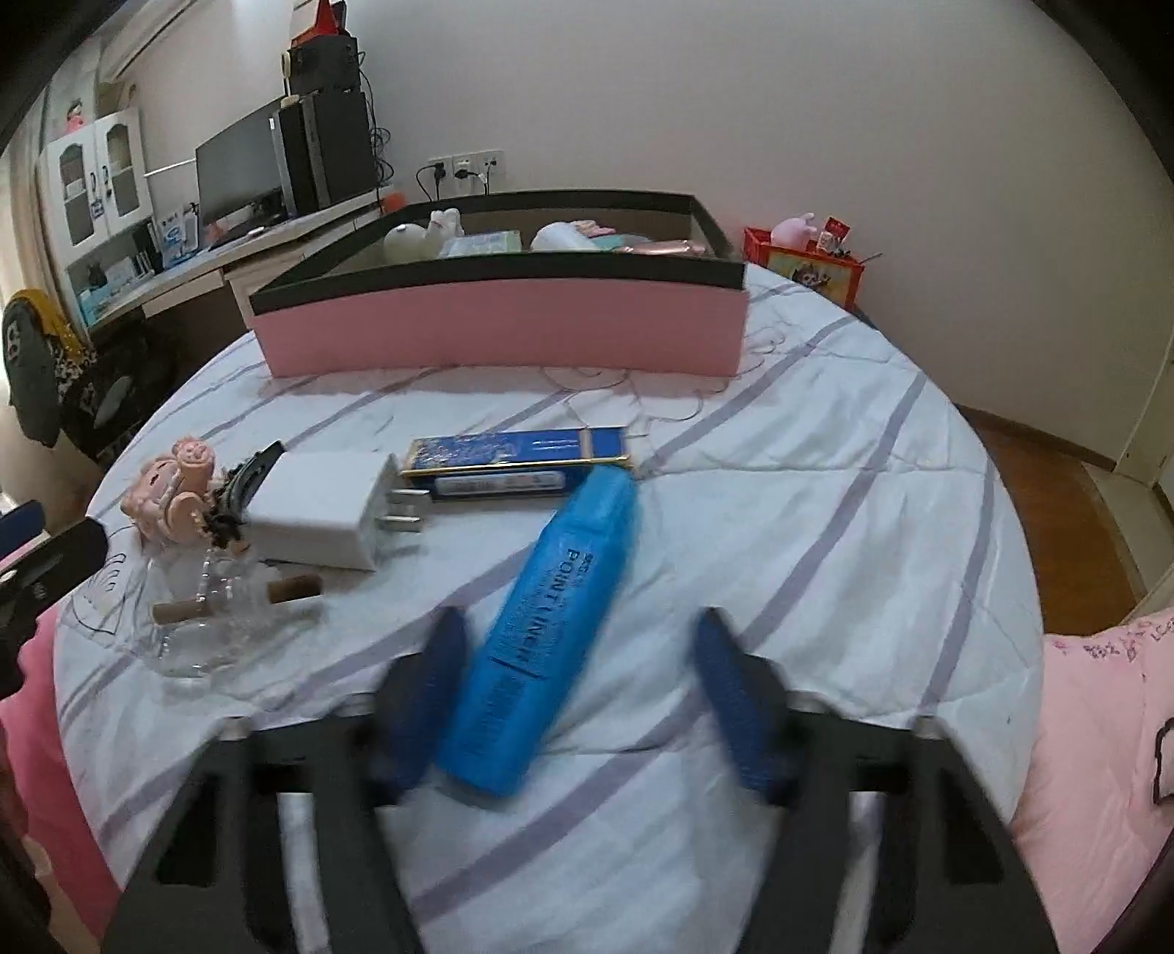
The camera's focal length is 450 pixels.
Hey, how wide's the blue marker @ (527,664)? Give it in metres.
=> 0.024 m
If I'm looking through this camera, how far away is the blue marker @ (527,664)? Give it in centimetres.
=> 10.1 cm
